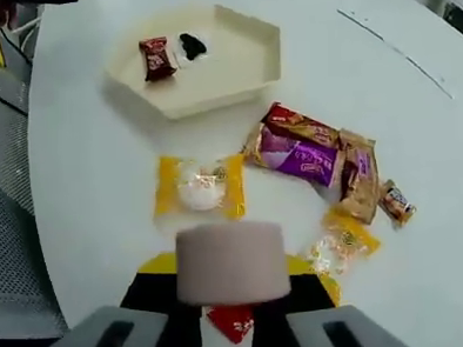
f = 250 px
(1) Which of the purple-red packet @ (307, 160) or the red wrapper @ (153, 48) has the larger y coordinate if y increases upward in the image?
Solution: The red wrapper.
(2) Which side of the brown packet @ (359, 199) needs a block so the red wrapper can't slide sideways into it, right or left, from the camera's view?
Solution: Left.
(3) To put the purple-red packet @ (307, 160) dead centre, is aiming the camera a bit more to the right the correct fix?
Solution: Yes.
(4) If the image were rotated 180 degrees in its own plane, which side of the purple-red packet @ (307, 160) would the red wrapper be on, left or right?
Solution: Right.
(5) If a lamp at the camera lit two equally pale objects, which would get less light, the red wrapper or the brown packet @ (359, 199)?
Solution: The red wrapper.
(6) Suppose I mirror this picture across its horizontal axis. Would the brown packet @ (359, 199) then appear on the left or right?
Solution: Right.
